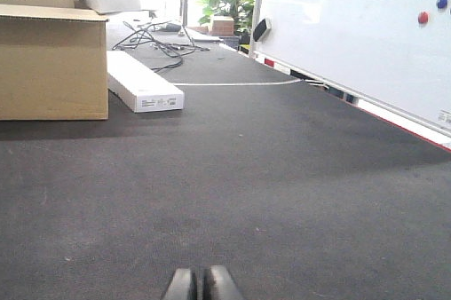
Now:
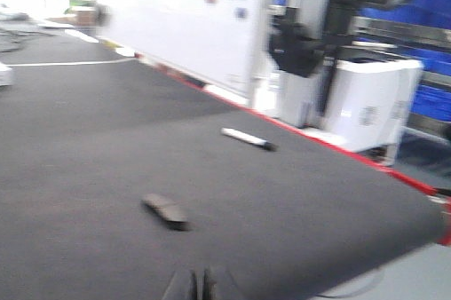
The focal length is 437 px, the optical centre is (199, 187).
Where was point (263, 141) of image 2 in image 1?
out of view
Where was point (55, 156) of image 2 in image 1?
[261, 215]
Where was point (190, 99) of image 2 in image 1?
[391, 139]
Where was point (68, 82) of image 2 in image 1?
[241, 109]
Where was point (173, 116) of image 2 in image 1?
[380, 164]
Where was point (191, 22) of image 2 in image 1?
[390, 45]
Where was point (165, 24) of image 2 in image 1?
[350, 44]
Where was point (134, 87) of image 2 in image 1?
[315, 118]
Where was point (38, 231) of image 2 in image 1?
out of view
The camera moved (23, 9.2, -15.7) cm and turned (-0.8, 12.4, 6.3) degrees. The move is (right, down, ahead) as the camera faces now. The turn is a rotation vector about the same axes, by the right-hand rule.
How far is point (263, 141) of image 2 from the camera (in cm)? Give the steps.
Match in image 1: out of view, so can't triangulate
Depth ≈ 98.1 cm
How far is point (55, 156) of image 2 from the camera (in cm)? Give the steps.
Match in image 1: (261, 215)
Lens distortion: small
Without the rotation = (261, 215) rotated by (0.8, -12.4, -6.3) degrees = (168, 207)
Shift in x = 168 − 55 = 113 px
Pixels from centre = 168 − 199 = -31 px
Depth = (focal length × move right − pixels from centre × move ahead) ÷ shift = (437 × 23 − (-31) × (-15.7)) ÷ 113 = (10051 − 486.7) ÷ 113 = 9564.3 ÷ 113 = 84.6 cm
